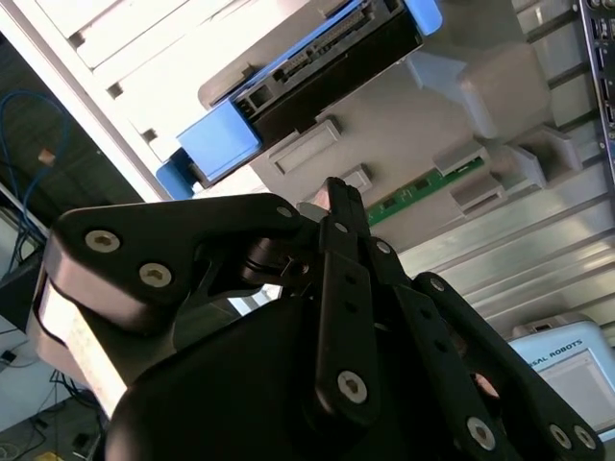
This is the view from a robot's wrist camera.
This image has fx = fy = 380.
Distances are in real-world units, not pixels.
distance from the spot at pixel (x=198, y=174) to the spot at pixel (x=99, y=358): 9.7 centimeters
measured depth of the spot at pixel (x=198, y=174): 15.5 centimeters
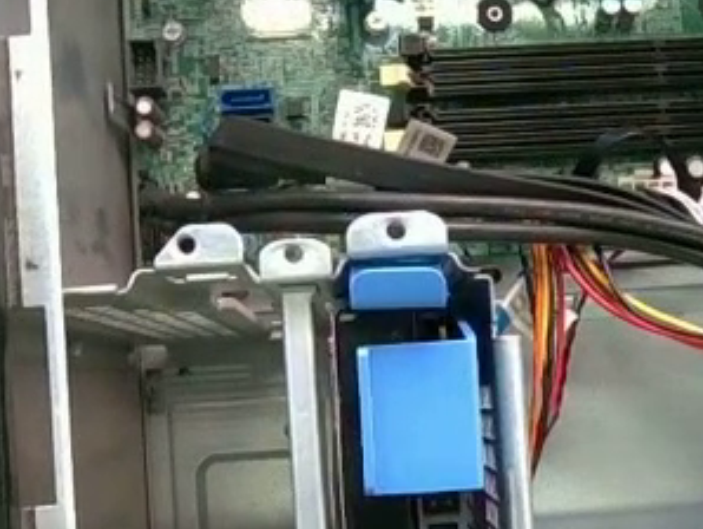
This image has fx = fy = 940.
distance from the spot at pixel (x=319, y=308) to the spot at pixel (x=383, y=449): 2.8 centimeters
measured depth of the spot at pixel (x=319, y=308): 16.9 centimeters
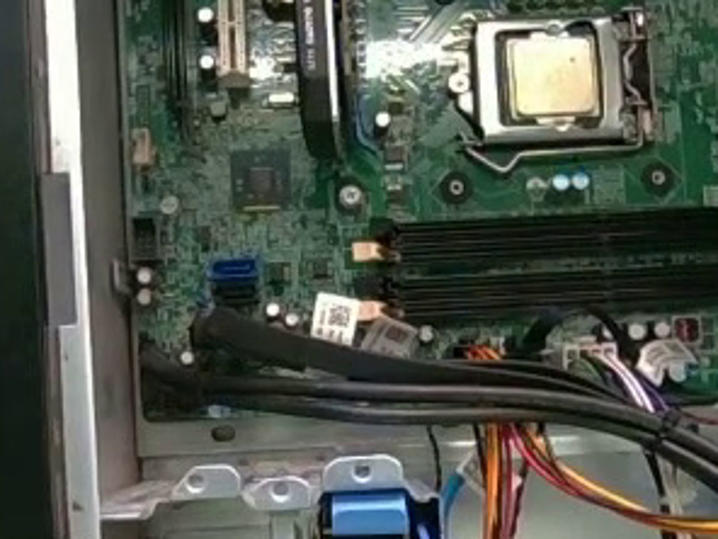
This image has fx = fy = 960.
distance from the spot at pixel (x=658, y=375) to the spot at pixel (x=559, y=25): 13.3 centimeters
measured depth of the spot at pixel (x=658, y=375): 33.7 centimeters
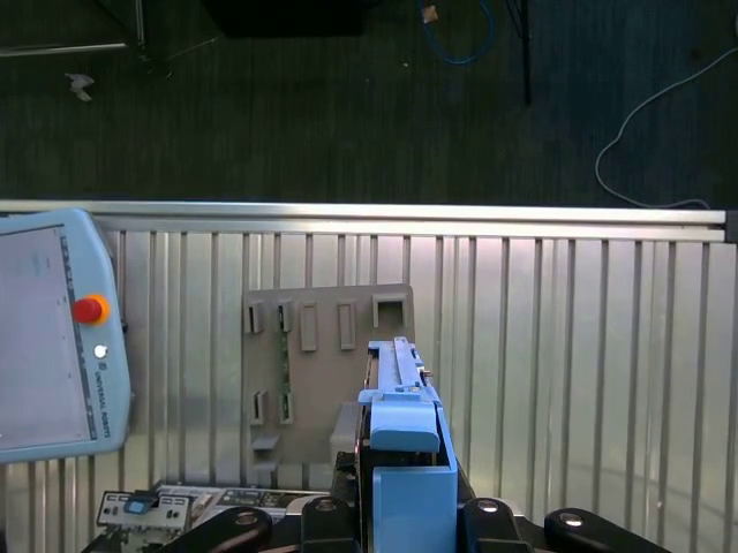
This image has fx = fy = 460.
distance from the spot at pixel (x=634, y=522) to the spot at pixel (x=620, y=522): 1.7 centimeters
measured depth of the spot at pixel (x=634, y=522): 56.1 centimeters
